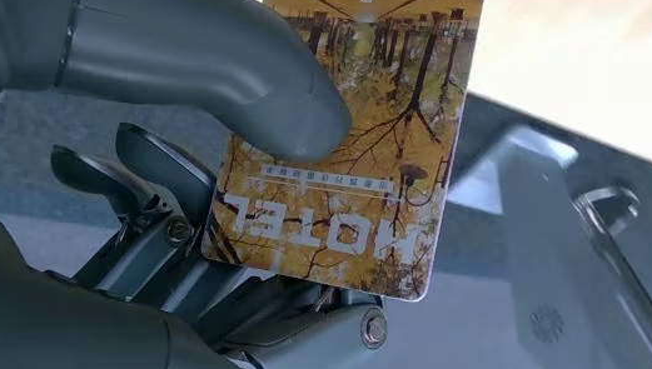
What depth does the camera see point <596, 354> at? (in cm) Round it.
I'd estimate 105 cm.
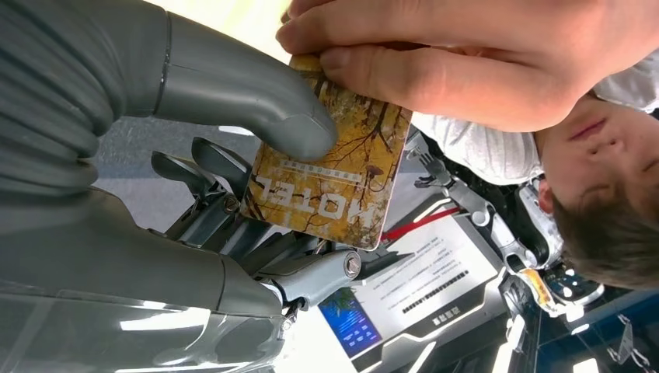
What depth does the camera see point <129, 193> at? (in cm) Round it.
I'd estimate 161 cm.
